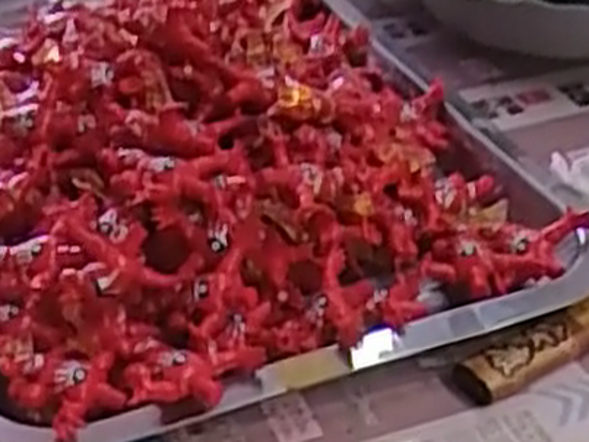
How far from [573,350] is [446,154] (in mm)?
116

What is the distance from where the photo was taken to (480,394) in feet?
1.387

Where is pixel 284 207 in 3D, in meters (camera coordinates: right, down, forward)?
(-0.004, -0.005, 0.433)

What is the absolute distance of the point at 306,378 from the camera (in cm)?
39.8

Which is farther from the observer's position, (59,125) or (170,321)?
(59,125)

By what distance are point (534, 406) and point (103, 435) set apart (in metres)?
0.153

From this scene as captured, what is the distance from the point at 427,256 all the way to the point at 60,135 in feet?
0.500

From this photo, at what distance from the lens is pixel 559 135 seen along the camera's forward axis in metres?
0.562

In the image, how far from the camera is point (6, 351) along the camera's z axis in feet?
1.282

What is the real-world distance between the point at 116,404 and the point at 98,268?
4.7 cm

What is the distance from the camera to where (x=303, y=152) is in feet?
1.488

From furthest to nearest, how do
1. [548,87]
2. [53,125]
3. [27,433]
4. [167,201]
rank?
[548,87], [53,125], [167,201], [27,433]

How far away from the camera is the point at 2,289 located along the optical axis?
410 mm

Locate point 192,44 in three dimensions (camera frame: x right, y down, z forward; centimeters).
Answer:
(-4.2, -7.2, 47.7)

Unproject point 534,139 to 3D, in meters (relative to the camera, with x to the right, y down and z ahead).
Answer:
(0.114, -0.039, 0.566)

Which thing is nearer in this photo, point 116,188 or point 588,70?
point 116,188

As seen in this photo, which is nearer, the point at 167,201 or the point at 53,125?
the point at 167,201

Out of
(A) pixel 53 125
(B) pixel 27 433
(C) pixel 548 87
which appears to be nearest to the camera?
(B) pixel 27 433

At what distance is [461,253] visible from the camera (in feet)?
1.502

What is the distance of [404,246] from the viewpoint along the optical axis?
46.7 cm

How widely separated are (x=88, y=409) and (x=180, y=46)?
0.545ft

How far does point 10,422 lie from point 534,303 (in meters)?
0.191

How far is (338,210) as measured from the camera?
0.448 m
